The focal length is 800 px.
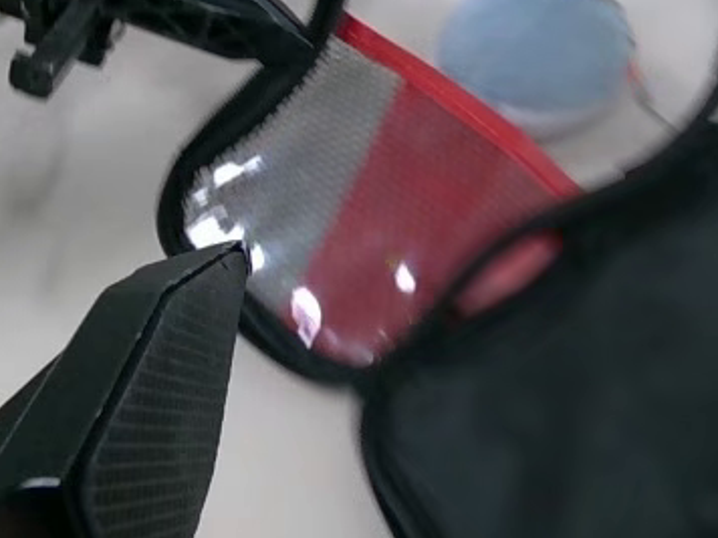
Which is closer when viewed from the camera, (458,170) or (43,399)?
(43,399)

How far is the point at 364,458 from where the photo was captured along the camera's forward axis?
26.4cm

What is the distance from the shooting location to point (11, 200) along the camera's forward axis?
14.14 inches

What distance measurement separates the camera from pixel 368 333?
29.2 cm

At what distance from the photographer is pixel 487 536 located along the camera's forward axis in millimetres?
240

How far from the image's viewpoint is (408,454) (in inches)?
10.26

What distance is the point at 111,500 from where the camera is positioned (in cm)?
6.9

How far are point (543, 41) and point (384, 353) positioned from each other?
0.496 ft

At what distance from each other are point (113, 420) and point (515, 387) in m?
0.211

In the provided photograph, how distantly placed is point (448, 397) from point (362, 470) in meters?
0.036

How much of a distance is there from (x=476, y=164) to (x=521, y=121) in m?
0.055

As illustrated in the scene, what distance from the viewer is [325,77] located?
0.306 meters

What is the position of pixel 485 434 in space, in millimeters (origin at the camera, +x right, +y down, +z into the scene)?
(40, 53, 259)

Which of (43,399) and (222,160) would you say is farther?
(222,160)

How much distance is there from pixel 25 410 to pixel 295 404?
0.213 meters

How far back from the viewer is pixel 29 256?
0.340 meters

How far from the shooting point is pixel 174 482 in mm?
82

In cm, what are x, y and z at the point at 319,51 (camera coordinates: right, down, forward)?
(-1.5, -8.5, 30.6)

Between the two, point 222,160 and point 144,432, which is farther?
point 222,160

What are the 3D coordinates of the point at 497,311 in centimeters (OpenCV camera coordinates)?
(4.9, 1.5, 28.5)

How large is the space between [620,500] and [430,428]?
6.3cm
